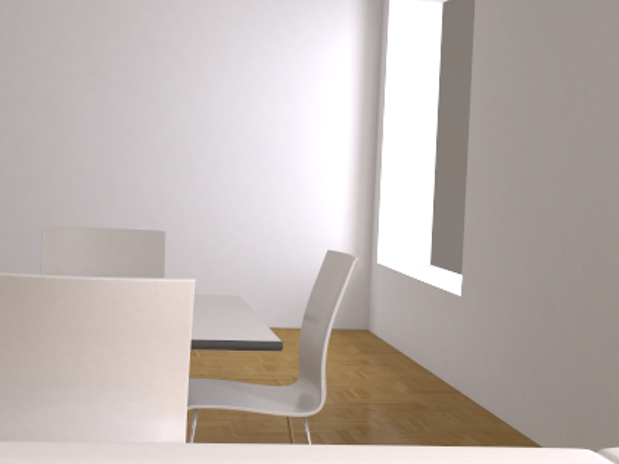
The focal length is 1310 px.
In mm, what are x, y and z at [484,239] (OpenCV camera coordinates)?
(922, 38, 6864)

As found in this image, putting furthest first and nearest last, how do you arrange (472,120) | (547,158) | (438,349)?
1. (438,349)
2. (472,120)
3. (547,158)

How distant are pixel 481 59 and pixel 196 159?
3.10 m

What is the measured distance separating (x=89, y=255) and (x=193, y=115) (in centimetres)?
449

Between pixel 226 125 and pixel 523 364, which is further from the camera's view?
pixel 226 125

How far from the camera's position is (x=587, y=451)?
5.66ft

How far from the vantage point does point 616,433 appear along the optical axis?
16.4 feet

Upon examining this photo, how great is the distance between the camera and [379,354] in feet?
28.1

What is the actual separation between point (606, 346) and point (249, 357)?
3438 mm

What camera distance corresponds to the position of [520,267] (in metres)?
6.24

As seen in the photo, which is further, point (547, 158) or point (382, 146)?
point (382, 146)

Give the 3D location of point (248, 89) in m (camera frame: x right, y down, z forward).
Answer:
(-0.45, -1.05, 9.58)

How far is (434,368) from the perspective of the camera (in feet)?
25.6

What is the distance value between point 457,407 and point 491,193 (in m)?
1.12

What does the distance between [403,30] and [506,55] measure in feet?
9.82

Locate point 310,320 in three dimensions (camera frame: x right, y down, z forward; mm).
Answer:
(4, 296, 4408)

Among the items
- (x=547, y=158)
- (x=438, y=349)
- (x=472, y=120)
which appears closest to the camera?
(x=547, y=158)

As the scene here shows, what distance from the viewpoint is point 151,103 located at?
949cm

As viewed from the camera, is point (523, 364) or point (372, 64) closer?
point (523, 364)

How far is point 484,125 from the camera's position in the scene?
693cm

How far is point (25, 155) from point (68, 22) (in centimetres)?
99

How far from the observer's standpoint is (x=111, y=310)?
10.3ft

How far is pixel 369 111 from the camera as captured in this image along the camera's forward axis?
9.73 meters
